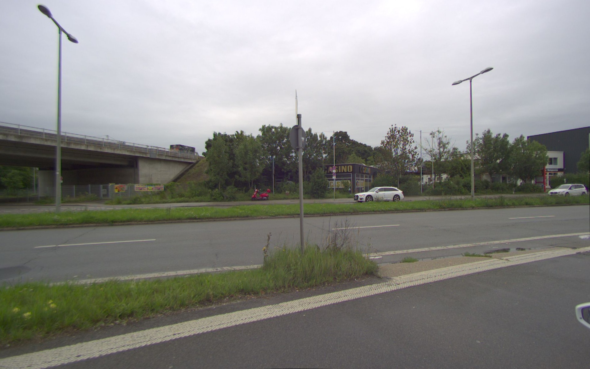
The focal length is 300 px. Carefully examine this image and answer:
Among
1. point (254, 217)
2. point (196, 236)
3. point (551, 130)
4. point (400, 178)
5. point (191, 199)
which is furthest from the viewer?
point (551, 130)

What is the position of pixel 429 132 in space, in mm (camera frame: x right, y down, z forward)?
(17361, -6845, 39615)

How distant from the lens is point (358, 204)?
16396 millimetres

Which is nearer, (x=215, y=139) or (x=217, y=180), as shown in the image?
(x=217, y=180)

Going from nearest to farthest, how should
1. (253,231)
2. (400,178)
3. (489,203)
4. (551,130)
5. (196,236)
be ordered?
(196,236), (253,231), (489,203), (400,178), (551,130)

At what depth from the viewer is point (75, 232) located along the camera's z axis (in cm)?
989

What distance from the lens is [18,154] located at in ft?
137

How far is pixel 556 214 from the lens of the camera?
14.0 metres

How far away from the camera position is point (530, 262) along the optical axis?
588 cm

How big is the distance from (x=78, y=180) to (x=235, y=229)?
57.3 meters

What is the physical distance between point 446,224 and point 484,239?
2784 millimetres

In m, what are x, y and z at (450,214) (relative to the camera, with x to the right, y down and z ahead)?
(7.12, 1.25, 14.08)

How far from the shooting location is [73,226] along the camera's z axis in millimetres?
11287

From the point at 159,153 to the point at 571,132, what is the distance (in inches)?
3296

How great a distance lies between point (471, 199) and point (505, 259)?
1495 centimetres

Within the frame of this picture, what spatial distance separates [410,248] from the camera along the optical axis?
297 inches

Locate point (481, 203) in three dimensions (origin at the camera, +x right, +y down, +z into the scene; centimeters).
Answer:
(1142, 98, 1874)

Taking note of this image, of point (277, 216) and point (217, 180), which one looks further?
point (217, 180)

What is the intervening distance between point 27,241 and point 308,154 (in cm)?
3354

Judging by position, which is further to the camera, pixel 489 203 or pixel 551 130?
pixel 551 130

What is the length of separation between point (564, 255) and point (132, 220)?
45.2 feet

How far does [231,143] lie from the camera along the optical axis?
36.8m

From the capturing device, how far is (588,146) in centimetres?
5136
